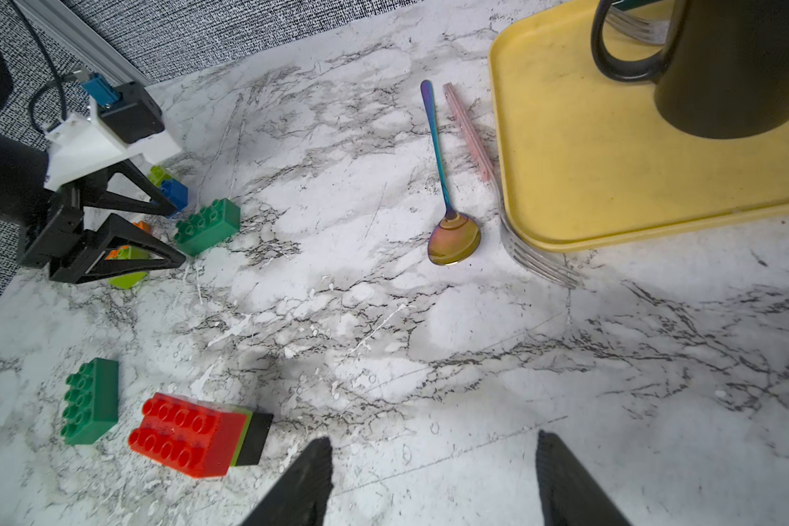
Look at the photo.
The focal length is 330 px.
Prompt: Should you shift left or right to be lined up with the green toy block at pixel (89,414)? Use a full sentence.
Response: The lateral correction needed for the green toy block at pixel (89,414) is to the left.

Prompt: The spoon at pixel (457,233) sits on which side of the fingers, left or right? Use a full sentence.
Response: The lateral correction needed for the spoon at pixel (457,233) is to the right.

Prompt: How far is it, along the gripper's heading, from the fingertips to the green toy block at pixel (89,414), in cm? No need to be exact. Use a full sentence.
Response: Moving straight along its axis, the tool tip reaches the level of the green toy block at pixel (89,414) after 14 centimeters.

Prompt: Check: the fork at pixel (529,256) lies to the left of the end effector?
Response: No.

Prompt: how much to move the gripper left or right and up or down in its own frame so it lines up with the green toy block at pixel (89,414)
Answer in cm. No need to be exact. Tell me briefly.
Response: You'd move 30 centimeters left and 14 centimeters down.

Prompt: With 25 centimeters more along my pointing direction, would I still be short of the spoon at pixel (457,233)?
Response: No.

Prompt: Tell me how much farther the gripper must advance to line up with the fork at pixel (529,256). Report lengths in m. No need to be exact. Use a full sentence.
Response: The forward distance from the fingertips along the tool axis to the fork at pixel (529,256) is 0.13 meters.

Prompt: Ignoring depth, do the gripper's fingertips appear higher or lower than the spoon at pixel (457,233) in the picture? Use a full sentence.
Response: The gripper's fingertips are lower in the picture.

